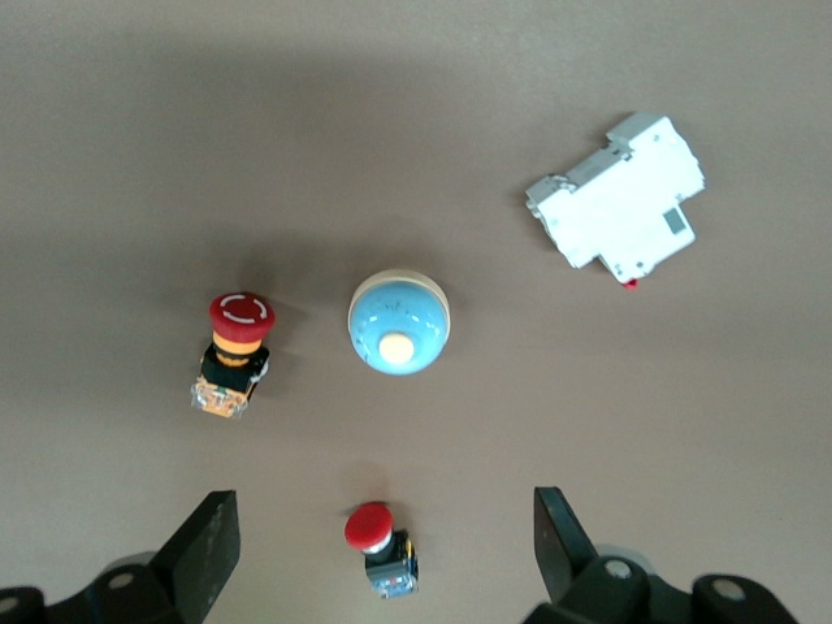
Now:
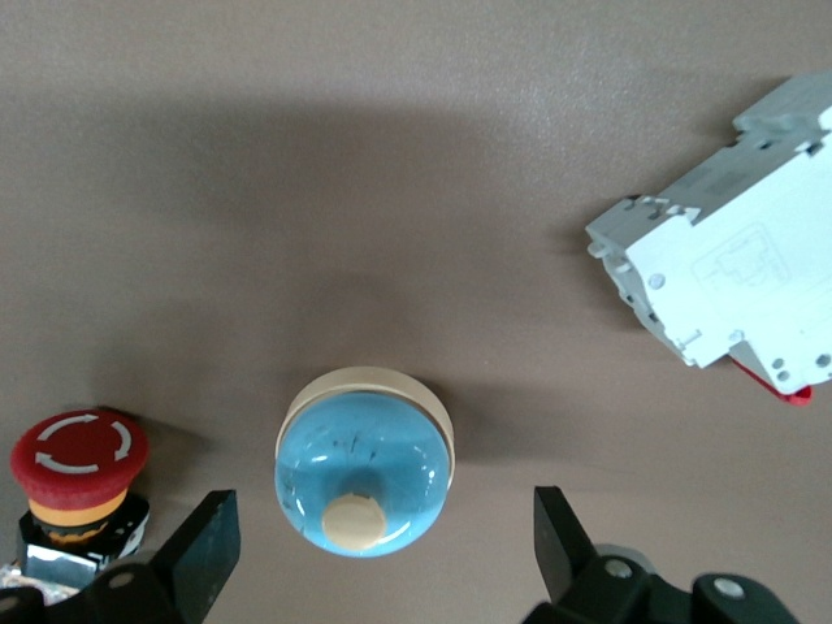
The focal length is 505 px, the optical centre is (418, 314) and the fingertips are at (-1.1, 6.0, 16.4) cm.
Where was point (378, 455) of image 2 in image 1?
[410, 313]
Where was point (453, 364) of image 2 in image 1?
[449, 268]
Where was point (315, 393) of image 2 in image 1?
[372, 283]
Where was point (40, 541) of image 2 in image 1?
[218, 363]
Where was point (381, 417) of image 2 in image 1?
[411, 294]
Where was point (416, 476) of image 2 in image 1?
[430, 325]
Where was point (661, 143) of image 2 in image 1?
[567, 145]
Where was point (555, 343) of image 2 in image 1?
[508, 257]
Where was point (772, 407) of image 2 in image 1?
[618, 292]
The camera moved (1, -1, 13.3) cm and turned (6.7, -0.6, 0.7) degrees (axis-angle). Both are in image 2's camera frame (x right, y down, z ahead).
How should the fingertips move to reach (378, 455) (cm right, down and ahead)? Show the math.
In image 1: (410, 313)
Lens distortion: small
With the camera's turn undone = (410, 313) rotated by (-6.7, 0.6, -0.7) degrees = (416, 372)
Disparity in y = 372 - 455 = -83 px
Pixels from centre = 372 - 314 = 58 px
Depth = (focal length · move down - pixels from centre · move ahead) / disparity = (505 · (-1) - 58 · 13.3) / (-83) = (-505 - 771.4) / (-83) = -1276.4 / (-83) = 15.4 cm
Right of the camera = (x - centre x) · depth / focal length = (378 - 418) · 15.4 / 505 = -1.2 cm
Down from the camera = (y - centre y) · depth / focal length = (455 - 314) · 15.4 / 505 = 4.3 cm
From the fingertips = (right, down, depth) - fingertips = (-1.2, 4.3, 15.4) - (-1.1, 6.0, 16.4) = (-0.1, -1.7, -1.0) cm
Between the fingers? maybe
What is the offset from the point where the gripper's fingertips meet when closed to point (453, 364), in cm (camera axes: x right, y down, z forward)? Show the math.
In image 1: (449, 268)
Lens distortion: small
With the camera's turn undone = (449, 268) rotated by (-6.7, 0.6, -0.7) degrees = (454, 327)
Disparity in y = 327 - 364 = -37 px
Pixels from centre = 327 - 314 = 13 px
Depth = (focal length · move down - pixels from centre · move ahead) / disparity = (505 · (-1) - 13 · 13.3) / (-37) = (-505 - 172.9) / (-37) = -677.9 / (-37) = 18.3 cm
Right of the camera = (x - centre x) · depth / focal length = (453 - 418) · 18.3 / 505 = 1.3 cm
Down from the camera = (y - centre y) · depth / focal length = (364 - 314) · 18.3 / 505 = 1.8 cm
From the fingertips = (right, down, depth) - fingertips = (1.3, 1.8, 18.3) - (-1.1, 6.0, 16.4) = (2.4, -4.2, 1.9) cm
Between the fingers? no
